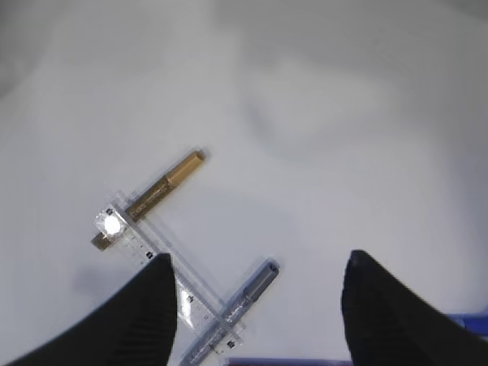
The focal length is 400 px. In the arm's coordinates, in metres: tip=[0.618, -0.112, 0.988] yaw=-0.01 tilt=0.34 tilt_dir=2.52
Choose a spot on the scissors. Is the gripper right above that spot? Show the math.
Scissors: pixel (485, 325)
Where the gripper would land: (321, 156)
Gap right in the image ≈ 0.122 m
Gap up in the image ≈ -0.115 m
Image right, in the arm's axes = (cos(yaw), sin(yaw)) = (cos(-0.01), sin(-0.01)) = (1.000, -0.010)
Image up, in the arm's axes = (-sin(yaw), cos(yaw)) = (0.010, 1.000)
Move = gap right × image right + gap up × image up = 0.122 × (1.000, -0.010) + (-0.115) × (0.010, 1.000) = (0.121, -0.116) m
New position = tip + move = (0.618, -0.112) + (0.121, -0.116) = (0.739, -0.228) m
Distance to move = √(0.121² + (-0.116)²) = 0.168 m
Lined up (within 0.02 m)? 0.168 ≥ 0.02, so no
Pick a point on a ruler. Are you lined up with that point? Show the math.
Ruler: pixel (184, 294)
Where the gripper would land: (321, 156)
Gap right in the image ≈ -0.112 m
Gap up in the image ≈ -0.125 m
Image right, in the arm's axes = (cos(yaw), sin(yaw)) = (cos(-0.01), sin(-0.01)) = (1.000, -0.010)
Image up, in the arm's axes = (-sin(yaw), cos(yaw)) = (0.010, 1.000)
Move = gap right × image right + gap up × image up = -0.112 × (1.000, -0.010) + (-0.125) × (0.010, 1.000) = (-0.113, -0.124) m
New position = tip + move = (0.618, -0.112) + (-0.113, -0.124) = (0.505, -0.236) m
Distance to move = √((-0.113)² + (-0.124)²) = 0.168 m
Lined up (within 0.02 m)? 0.168 ≥ 0.02, so no
